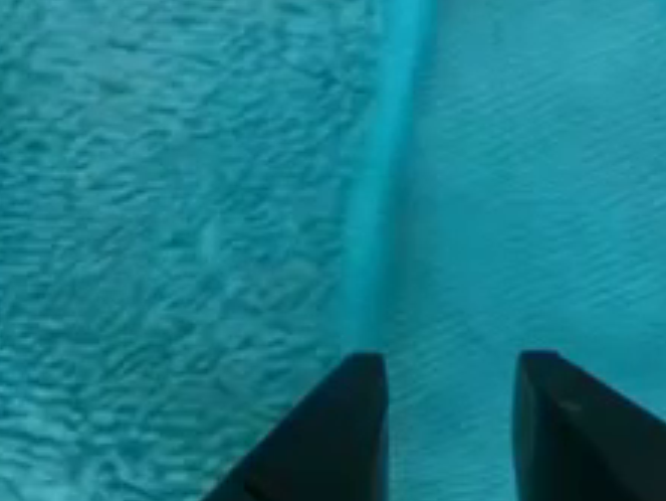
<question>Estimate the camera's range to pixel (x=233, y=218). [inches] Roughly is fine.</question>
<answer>5in</answer>
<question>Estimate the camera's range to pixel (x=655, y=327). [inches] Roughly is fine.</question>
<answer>5in</answer>
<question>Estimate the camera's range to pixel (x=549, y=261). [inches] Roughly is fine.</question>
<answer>5in</answer>
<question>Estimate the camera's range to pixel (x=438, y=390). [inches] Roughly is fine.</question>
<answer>5in</answer>
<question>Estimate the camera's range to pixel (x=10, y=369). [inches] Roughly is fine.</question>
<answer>5in</answer>
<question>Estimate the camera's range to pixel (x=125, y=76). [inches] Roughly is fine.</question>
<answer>5in</answer>
